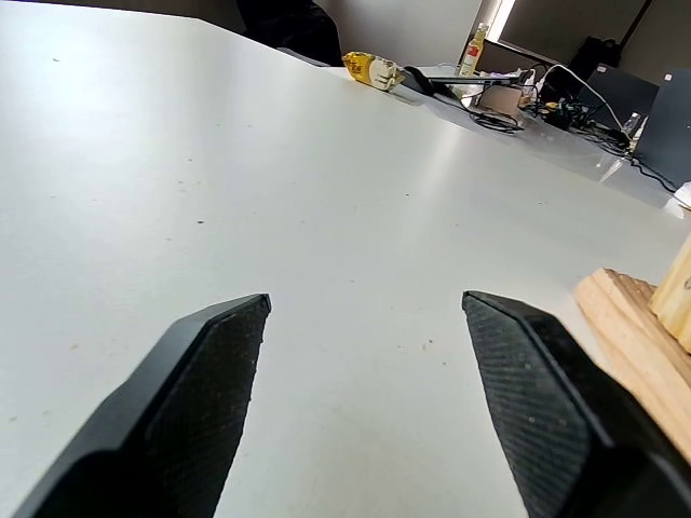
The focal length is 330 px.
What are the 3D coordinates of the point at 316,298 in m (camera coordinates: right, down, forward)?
(-0.018, 0.008, 0.146)

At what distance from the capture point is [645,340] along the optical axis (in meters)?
0.153

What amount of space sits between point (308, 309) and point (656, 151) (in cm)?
114.6

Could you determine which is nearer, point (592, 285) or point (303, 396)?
point (303, 396)

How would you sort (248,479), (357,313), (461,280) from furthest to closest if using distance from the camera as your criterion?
1. (461,280)
2. (357,313)
3. (248,479)

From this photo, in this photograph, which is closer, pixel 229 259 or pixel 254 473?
pixel 254 473

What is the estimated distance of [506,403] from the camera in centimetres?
7.3

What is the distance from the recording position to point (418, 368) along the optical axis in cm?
13.2

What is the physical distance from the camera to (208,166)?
0.205 m

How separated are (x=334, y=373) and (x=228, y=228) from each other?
0.096m

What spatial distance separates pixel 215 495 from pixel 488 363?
6.9 cm

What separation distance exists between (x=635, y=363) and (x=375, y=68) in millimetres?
580

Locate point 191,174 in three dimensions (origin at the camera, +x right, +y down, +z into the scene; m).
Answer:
(-0.098, -0.063, 0.193)

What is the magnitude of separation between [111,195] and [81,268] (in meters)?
0.053

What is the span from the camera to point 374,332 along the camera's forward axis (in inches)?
5.51

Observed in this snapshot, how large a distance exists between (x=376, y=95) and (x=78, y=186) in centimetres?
48.9

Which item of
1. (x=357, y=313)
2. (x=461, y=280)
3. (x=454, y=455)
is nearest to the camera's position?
(x=454, y=455)

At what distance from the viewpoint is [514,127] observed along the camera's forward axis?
26.61 inches

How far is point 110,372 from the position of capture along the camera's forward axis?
9.8cm

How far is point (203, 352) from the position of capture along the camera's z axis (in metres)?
0.064

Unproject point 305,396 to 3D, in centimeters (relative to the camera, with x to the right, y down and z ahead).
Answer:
(-1.8, 3.9, 11.0)

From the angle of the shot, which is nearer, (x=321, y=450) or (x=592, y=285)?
(x=321, y=450)

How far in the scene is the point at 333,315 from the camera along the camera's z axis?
0.141 m
